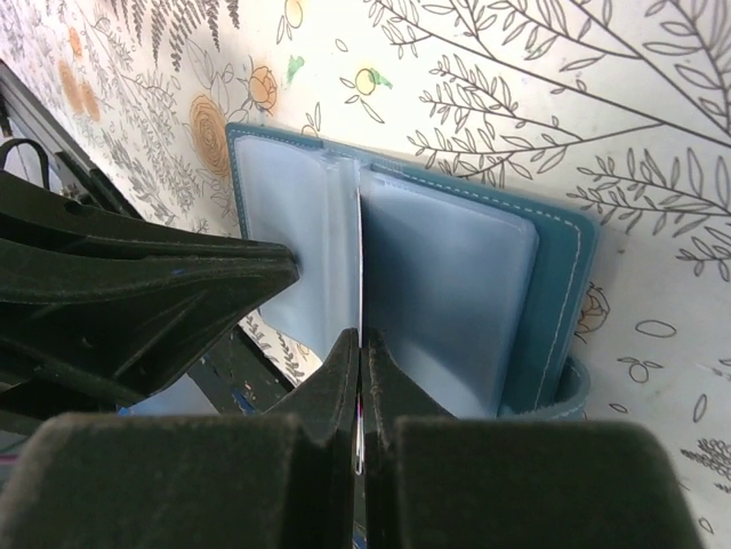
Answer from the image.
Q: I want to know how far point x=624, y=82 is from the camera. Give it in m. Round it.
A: 0.09m
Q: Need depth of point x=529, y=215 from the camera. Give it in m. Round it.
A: 0.12m
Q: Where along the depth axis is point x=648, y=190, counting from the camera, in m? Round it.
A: 0.10m
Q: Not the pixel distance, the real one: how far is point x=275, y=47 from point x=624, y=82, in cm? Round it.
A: 12cm
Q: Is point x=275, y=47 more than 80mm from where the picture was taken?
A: yes
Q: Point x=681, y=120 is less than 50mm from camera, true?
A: no
